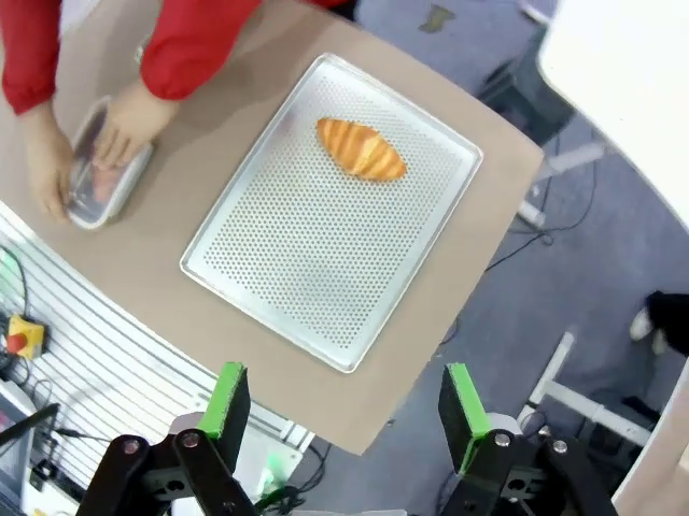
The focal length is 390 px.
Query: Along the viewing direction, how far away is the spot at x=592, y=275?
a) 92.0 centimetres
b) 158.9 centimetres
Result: b
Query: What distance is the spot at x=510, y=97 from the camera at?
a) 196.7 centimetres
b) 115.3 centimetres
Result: b
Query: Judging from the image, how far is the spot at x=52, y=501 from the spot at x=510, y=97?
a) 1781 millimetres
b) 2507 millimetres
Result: a
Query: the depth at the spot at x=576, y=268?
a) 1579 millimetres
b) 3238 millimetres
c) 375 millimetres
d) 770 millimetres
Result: a
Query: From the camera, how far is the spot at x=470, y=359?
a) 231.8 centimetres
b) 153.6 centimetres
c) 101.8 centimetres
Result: b
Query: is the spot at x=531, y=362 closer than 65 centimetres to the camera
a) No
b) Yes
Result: a
